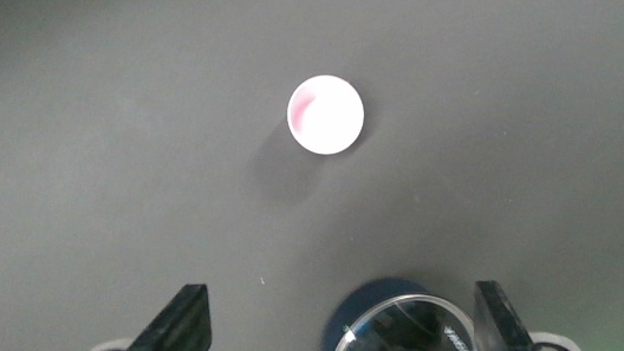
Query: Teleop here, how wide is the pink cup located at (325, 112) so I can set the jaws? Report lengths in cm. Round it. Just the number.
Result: 9
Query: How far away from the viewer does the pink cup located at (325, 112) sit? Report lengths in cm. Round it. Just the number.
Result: 50
